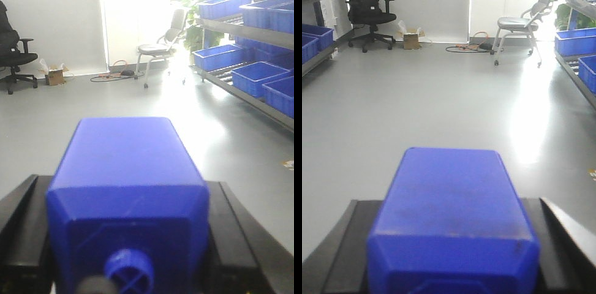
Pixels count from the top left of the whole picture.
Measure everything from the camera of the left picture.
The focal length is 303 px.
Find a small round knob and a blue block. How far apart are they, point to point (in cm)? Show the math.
Small round knob: at (130, 271), depth ≈ 7.0 cm
Blue block: at (126, 178), depth ≈ 8.0 cm
Gap in the image plane ≈ 2.0 cm
Depth gap = 8.0 - 7.0 = 1.0 cm
Total distance = √(gap in the image plane² + depth gap²) = √(2.0² + 1.0²) = 2.2 cm
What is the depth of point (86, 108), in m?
3.107
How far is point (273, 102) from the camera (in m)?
2.223
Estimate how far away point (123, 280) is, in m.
0.069
